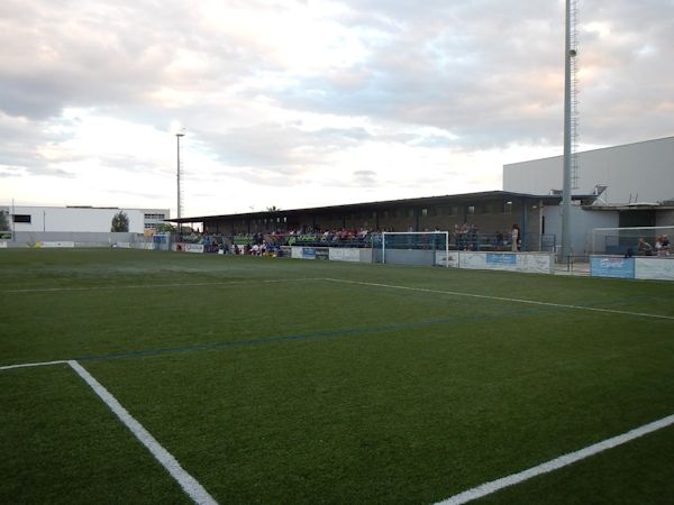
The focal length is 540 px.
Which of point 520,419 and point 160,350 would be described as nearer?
point 520,419

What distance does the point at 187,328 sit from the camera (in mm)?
9422

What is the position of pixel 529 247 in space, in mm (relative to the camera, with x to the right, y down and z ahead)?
(12496, -328, 34906)

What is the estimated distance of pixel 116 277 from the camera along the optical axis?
826 inches

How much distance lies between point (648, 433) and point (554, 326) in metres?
5.52

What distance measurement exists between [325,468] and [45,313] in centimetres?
947

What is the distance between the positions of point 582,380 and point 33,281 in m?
19.1

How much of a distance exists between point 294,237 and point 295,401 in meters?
41.5

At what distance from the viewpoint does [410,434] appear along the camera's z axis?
436 centimetres

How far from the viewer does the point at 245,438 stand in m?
4.26

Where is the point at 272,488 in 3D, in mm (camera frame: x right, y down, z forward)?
(-412, 1509, 3434)

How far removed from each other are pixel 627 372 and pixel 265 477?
15.8 feet

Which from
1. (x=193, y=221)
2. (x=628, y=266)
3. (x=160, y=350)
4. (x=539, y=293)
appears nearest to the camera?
(x=160, y=350)

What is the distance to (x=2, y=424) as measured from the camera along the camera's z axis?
4.53 metres

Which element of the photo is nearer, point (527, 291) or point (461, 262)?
point (527, 291)

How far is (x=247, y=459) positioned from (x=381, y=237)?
32.3 metres

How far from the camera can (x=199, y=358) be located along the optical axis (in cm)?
706

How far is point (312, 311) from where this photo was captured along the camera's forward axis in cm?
1151

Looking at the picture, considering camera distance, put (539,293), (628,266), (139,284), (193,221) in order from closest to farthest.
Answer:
(539,293) → (139,284) → (628,266) → (193,221)

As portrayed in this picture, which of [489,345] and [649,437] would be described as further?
[489,345]

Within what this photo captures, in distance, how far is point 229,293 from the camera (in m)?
15.5

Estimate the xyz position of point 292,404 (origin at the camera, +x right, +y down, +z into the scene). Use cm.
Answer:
(-42, 145, 512)

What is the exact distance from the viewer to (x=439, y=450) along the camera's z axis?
13.3 ft
